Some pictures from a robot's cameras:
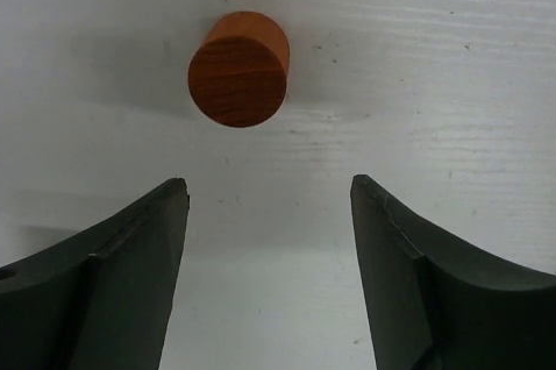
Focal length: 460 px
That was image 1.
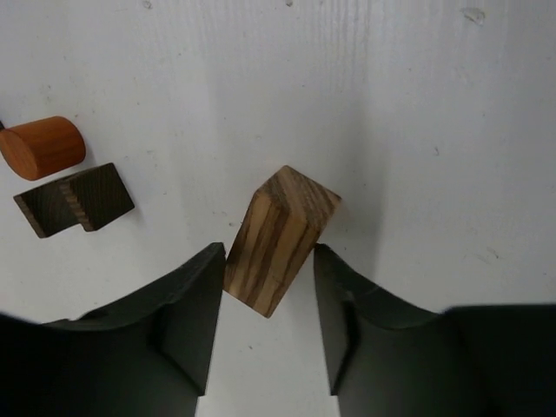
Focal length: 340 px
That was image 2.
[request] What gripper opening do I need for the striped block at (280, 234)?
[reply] About 1.1 inches, judging by the image.
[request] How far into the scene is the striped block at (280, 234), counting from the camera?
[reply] 5.1 inches from the camera.
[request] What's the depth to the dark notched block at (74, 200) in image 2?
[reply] Roughly 6.9 inches from the viewpoint.
